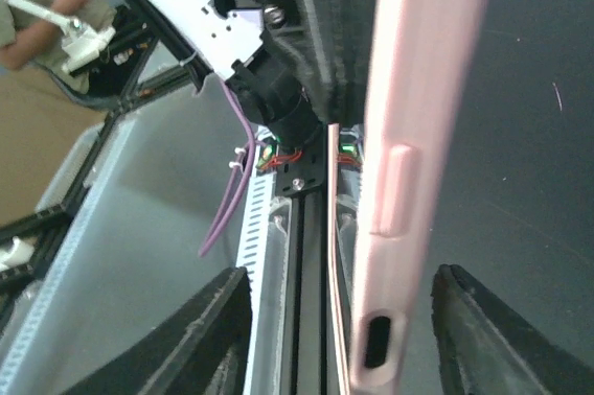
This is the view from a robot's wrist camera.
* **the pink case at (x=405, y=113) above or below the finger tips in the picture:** Above.
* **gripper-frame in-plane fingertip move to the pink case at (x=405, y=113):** 1cm to the right, then 5cm up.
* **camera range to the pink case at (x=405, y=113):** 6cm.
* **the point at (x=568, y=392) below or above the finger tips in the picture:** Below.
